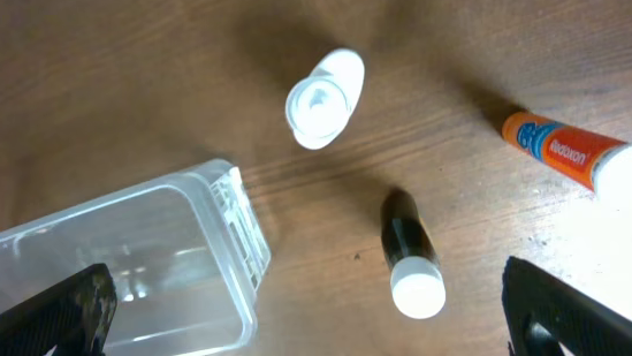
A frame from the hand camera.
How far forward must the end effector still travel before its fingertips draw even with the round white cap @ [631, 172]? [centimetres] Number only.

6.7

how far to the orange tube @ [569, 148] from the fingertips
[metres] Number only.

0.180

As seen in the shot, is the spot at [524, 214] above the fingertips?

yes

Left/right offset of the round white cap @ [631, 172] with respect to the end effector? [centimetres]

right 14.2

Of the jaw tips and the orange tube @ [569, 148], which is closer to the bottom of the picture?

the jaw tips

